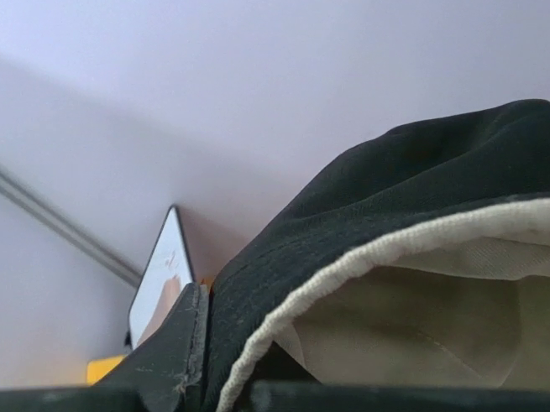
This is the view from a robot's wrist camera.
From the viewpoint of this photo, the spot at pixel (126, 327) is 1043 mm away.
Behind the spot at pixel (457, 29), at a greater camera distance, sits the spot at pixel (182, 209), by 329 mm.
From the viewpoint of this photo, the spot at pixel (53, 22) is 617 mm away.
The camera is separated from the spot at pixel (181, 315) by 117 mm.
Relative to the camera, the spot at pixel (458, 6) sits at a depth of 523 mm.
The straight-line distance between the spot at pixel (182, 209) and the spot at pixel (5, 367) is 387 mm.
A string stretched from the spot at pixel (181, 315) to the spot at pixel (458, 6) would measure 492 mm.
